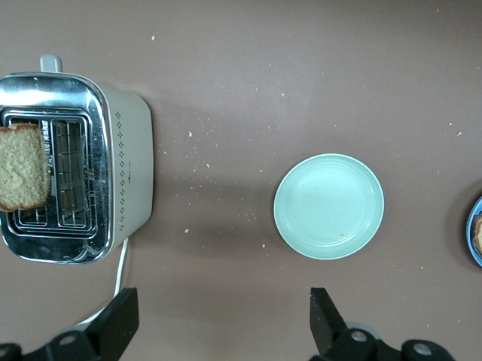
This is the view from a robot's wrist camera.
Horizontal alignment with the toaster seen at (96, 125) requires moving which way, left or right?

left

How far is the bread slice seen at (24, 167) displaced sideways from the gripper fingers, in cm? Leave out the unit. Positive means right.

-26.1

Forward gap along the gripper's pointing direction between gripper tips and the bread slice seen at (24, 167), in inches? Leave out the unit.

7.9

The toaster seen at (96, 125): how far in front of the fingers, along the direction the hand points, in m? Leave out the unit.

0.201

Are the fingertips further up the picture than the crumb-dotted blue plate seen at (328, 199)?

no

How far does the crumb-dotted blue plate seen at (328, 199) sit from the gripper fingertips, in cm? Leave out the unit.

41.6

